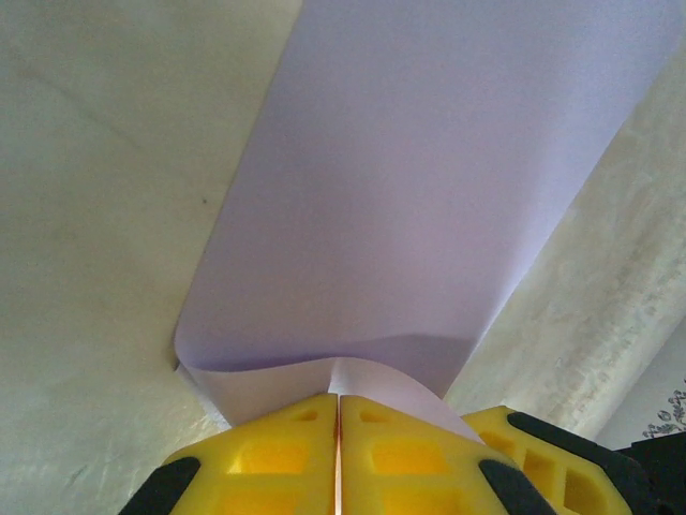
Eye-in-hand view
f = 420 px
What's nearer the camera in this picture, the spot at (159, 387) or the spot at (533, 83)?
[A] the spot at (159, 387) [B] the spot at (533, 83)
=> A
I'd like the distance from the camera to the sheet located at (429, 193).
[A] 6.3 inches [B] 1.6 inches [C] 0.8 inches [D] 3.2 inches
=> D
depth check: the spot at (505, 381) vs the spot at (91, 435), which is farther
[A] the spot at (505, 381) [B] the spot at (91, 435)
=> A
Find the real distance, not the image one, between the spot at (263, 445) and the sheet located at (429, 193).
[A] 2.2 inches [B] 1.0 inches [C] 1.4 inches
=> A
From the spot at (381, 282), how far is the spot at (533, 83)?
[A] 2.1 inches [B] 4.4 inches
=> A
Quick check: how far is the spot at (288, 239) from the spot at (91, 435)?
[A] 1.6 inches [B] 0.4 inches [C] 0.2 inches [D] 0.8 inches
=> A
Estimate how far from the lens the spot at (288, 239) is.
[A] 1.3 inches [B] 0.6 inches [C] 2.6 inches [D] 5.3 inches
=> C
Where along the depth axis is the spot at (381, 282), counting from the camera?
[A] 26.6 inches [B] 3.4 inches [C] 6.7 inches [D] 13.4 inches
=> B
